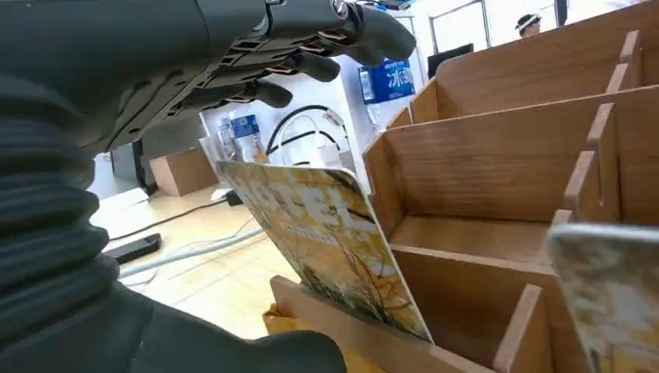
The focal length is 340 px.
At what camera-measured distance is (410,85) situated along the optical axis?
1.212 ft

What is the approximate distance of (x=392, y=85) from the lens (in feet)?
1.18

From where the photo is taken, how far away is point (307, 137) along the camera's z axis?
0.53 m

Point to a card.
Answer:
(326, 242)
